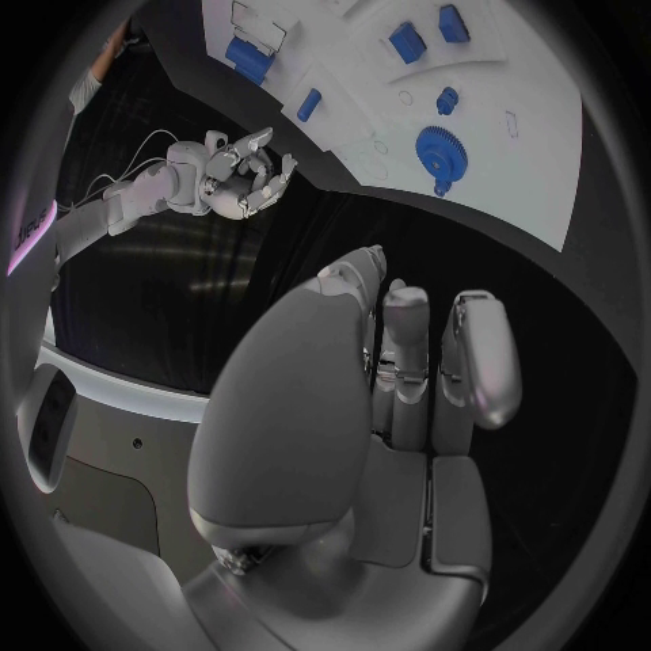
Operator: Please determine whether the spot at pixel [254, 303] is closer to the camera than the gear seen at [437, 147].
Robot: nope
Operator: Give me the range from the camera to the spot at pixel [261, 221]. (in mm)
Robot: 850 mm.
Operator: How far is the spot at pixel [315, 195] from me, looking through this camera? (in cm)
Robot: Approximately 89.6 cm.
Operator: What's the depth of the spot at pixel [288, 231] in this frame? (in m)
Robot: Around 0.933 m.
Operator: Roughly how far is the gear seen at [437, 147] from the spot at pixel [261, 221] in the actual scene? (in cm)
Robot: Around 89.8 cm, point to point.
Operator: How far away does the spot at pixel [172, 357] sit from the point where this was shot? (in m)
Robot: Depth: 0.869 m.
